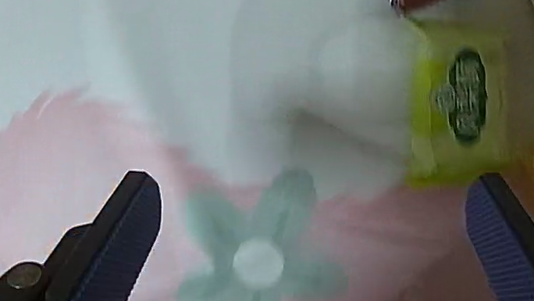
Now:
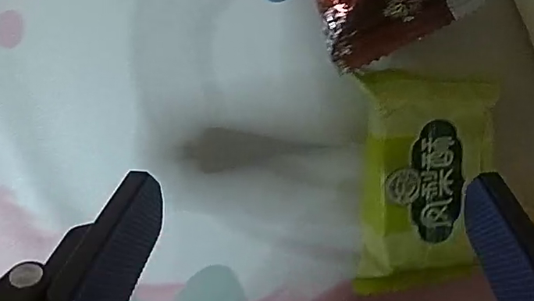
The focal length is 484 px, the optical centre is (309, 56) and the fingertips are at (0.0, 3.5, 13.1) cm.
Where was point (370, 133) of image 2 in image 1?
[418, 58]
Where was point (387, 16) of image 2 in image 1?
out of view
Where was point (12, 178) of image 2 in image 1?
[129, 96]
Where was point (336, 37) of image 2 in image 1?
out of view
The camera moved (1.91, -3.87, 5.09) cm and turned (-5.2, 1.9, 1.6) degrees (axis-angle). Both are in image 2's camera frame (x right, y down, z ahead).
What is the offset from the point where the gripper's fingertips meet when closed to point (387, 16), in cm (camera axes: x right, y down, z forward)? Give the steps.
Match in image 1: out of view, so can't triangulate
Depth by eye ≈ 13.2 cm
Right of the camera = (x - centre x) * depth / focal length = (387 - 309) * 13.2 / 484 = 2.1 cm
Down from the camera = (y - centre y) * depth / focal length = (16 - 56) * 13.2 / 484 = -1.1 cm
Offset = (right, down, depth) - fingertips = (2.1, -1.1, 13.2) - (0.0, 3.5, 13.1) = (2.1, -4.6, 0.1) cm
Between the fingers? no
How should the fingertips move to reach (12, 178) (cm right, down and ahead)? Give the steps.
Match in image 1: (129, 96)
Lens distortion: too large to triangulate
Depth by eye ≈ 13.3 cm
Right of the camera ≈ -9.7 cm
Down from the camera ≈ 4.0 cm
Offset = (right, down, depth) - fingertips = (-9.7, 4.0, 13.3) - (0.0, 3.5, 13.1) = (-9.7, 0.5, 0.2) cm
Between the fingers? no
